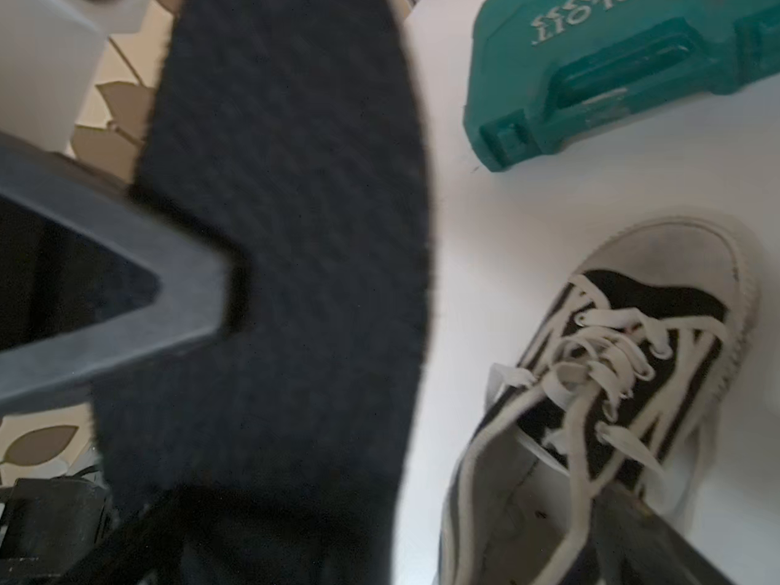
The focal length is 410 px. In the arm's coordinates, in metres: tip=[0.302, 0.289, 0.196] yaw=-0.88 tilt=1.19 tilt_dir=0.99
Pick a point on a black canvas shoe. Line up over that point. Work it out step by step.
Black canvas shoe: at (625, 370)
Spot straight below the gripper: (542, 556)
Error right in the image ≈ 0.050 m
Error up in the image ≈ 0.067 m
Image right, in the arm's axes = (cos(yaw), sin(yaw)) = (cos(-0.88), sin(-0.88)) = (0.637, -0.771)
Image up, in the arm's axes = (-sin(yaw), cos(yaw)) = (0.771, 0.637)
Move = error right × image right + error up × image up = 0.050 × (0.637, -0.771) + 0.067 × (0.771, 0.637) = (0.084, 0.004) m
Goal = tip + move = (0.302, 0.289) + (0.084, 0.004) = (0.386, 0.293) m
Distance to move = √(0.084² + 0.004²) = 0.084 m
Lined up before moving (within 0.02 m)? 0.084 ≥ 0.02, so no
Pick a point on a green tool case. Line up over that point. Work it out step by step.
Green tool case: at (683, 7)
Spot straight below the gripper: (542, 556)
Error right in the image ≈ 0.151 m
Error up in the image ≈ 0.284 m
Image right, in the arm's axes = (cos(yaw), sin(yaw)) = (cos(-0.88), sin(-0.88)) = (0.637, -0.771)
Image up, in the arm's axes = (-sin(yaw), cos(yaw)) = (0.771, 0.637)
Move = error right × image right + error up × image up = 0.151 × (0.637, -0.771) + 0.284 × (0.771, 0.637) = (0.315, 0.064) m
Goal = tip + move = (0.302, 0.289) + (0.315, 0.064) = (0.617, 0.353) m
Distance to move = √(0.315² + 0.064²) = 0.321 m
Lined up before moving (within 0.02 m)? 0.321 ≥ 0.02, so no
